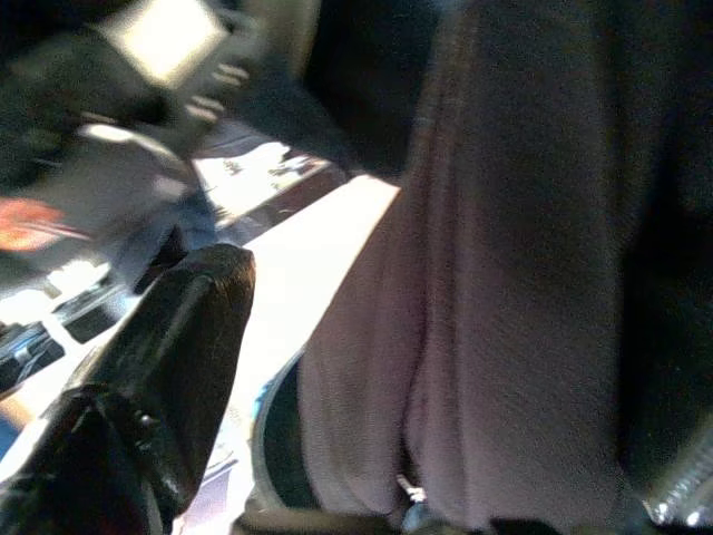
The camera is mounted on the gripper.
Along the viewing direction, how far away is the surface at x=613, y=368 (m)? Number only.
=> 0.068
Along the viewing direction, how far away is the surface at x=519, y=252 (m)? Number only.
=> 0.069
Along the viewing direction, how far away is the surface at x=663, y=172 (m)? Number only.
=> 0.065
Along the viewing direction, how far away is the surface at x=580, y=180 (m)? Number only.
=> 0.066
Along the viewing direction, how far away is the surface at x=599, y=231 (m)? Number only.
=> 0.067
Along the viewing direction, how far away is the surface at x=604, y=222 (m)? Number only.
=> 0.067
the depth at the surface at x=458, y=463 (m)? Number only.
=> 0.083
